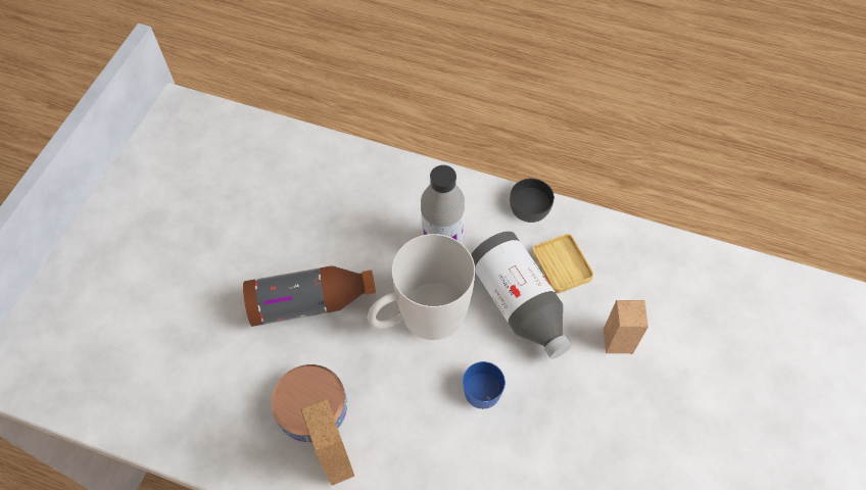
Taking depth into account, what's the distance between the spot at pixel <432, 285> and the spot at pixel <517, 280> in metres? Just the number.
0.123
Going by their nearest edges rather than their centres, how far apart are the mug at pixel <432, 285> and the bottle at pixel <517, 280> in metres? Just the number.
0.022
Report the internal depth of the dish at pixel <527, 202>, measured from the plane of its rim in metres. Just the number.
0.019
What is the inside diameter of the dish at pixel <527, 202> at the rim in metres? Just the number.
0.057
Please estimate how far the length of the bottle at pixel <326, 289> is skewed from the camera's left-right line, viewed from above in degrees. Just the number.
11
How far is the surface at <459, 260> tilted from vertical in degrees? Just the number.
3
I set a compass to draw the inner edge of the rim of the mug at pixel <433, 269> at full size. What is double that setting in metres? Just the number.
0.093
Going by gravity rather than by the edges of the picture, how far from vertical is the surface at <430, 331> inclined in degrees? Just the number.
6
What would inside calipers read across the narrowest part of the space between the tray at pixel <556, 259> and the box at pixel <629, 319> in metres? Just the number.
0.065
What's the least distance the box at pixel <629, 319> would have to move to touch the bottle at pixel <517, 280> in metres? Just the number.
0.047
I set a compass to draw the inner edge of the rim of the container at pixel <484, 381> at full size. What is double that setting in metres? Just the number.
0.047
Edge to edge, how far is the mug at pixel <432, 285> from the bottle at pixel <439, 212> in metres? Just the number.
0.017
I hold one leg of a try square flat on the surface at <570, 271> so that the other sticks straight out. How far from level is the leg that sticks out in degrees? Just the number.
90
